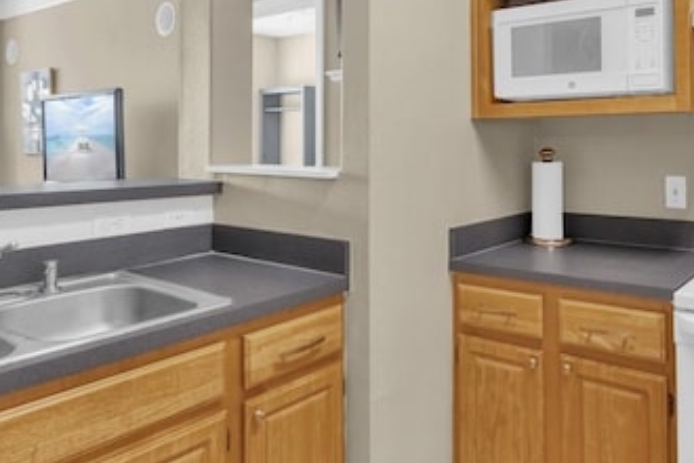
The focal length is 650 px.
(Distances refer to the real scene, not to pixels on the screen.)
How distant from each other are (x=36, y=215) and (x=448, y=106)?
1.26 m

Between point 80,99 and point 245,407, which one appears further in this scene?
point 80,99

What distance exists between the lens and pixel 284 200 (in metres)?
2.06

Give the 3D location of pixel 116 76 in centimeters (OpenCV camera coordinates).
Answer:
(-167, -114, 478)

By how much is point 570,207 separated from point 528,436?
87 centimetres

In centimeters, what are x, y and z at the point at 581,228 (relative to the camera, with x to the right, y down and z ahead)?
(89, -2, 240)

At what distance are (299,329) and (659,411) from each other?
985mm

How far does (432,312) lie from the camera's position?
2083 millimetres

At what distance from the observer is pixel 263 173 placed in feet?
6.92

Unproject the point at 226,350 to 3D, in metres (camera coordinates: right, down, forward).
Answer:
(-0.28, 0.27, 1.61)

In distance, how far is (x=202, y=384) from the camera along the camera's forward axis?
5.12 feet

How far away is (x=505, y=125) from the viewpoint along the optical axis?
2.38 m

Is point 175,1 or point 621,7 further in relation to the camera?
point 175,1

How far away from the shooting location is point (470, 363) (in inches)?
84.3

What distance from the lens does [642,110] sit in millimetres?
1863

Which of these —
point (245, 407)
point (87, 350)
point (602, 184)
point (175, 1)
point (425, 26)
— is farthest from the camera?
point (175, 1)

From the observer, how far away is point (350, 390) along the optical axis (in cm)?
195

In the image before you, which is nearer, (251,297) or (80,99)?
(251,297)

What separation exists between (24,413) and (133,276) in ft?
2.32

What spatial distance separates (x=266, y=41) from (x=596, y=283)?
531 cm

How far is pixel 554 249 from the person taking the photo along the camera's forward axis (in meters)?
2.27

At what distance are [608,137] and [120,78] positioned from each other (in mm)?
3636

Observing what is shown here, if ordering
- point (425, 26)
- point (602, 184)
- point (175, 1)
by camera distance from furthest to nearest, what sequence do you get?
point (175, 1) → point (602, 184) → point (425, 26)
